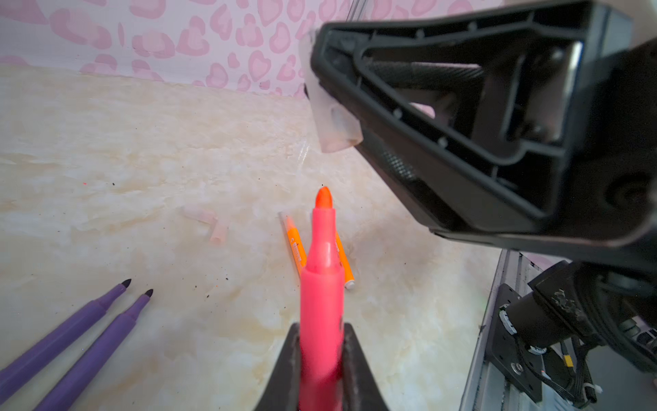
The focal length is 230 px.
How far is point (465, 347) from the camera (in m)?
0.313
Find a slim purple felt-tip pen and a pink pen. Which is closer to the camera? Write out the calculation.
Slim purple felt-tip pen: at (76, 321), depth: about 17.0 cm
Pink pen: at (320, 320), depth: about 6.5 cm
Depths: 6.5 < 17.0
Answer: pink pen
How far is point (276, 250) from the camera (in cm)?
29.9
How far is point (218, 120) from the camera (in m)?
0.466
